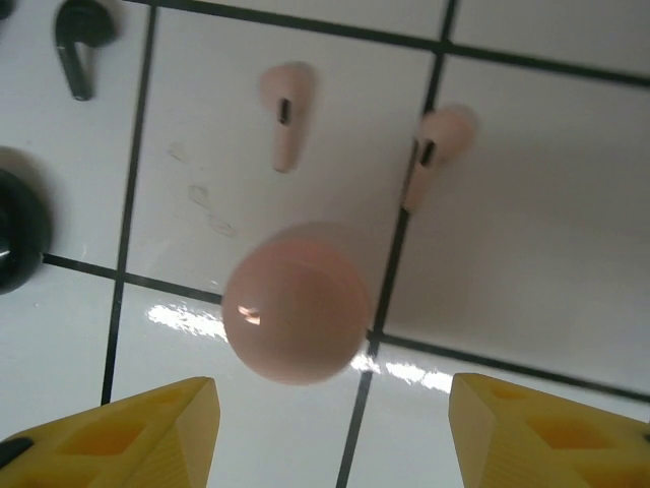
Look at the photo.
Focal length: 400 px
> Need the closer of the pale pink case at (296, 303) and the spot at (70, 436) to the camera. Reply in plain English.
Closer: the spot at (70, 436)
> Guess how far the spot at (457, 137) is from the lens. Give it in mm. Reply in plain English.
About 126 mm.
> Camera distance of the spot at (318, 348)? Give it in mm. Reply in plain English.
The camera is 131 mm from the spot at (318, 348).
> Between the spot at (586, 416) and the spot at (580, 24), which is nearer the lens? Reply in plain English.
The spot at (586, 416) is the nearer one.
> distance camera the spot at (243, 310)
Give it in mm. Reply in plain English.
About 134 mm from the camera.
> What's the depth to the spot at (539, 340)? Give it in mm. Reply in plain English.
Roughly 138 mm.
